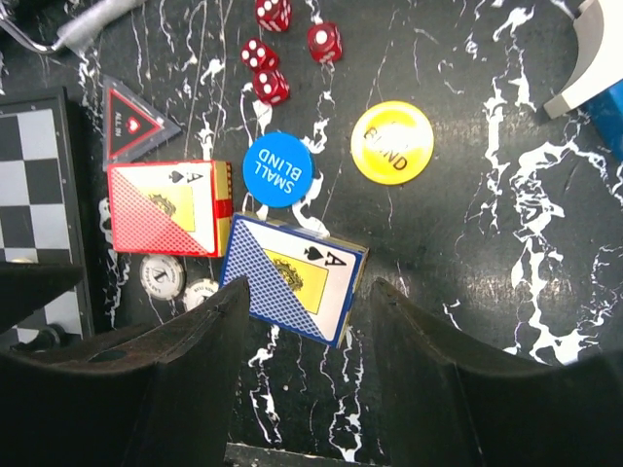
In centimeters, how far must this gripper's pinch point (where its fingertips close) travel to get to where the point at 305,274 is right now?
9.6

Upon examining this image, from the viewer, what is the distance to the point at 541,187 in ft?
0.713

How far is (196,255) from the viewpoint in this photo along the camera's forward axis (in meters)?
0.266

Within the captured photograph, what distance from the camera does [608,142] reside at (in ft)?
0.664

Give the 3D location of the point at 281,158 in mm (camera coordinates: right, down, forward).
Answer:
(-20, -53, 254)

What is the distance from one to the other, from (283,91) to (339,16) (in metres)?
0.058

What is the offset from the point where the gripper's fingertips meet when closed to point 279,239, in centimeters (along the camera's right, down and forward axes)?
(-1.9, -1.8, 9.8)

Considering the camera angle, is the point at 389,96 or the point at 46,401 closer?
the point at 46,401

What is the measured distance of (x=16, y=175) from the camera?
0.305 m

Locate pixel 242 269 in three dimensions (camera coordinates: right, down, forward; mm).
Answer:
(-47, 22, 257)

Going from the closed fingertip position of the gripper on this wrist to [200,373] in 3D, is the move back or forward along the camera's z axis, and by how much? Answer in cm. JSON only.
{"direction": "back", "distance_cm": 6.3}

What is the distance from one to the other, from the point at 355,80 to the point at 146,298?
9.11 inches

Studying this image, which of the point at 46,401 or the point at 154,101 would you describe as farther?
the point at 154,101

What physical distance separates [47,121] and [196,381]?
296 mm

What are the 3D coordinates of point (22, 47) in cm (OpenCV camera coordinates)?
(-23.9, -15.7, 31.2)

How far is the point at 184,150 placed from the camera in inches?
11.08

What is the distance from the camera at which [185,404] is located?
0.250ft

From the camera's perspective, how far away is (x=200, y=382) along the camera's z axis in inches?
3.39

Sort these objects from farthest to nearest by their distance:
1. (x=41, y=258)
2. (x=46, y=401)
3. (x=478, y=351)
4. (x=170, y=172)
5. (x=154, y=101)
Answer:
(x=41, y=258) > (x=154, y=101) > (x=170, y=172) > (x=478, y=351) > (x=46, y=401)

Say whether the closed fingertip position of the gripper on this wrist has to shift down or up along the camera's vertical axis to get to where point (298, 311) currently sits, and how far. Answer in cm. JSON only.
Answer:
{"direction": "down", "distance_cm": 2.9}

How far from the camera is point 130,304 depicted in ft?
1.036

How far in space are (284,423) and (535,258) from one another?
0.211 metres

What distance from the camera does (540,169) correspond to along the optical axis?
216 mm

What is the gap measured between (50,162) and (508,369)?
1.114 feet

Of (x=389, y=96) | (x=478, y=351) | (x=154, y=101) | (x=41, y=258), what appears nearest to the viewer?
(x=478, y=351)

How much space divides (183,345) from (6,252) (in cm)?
33.2

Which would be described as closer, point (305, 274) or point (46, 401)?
point (46, 401)
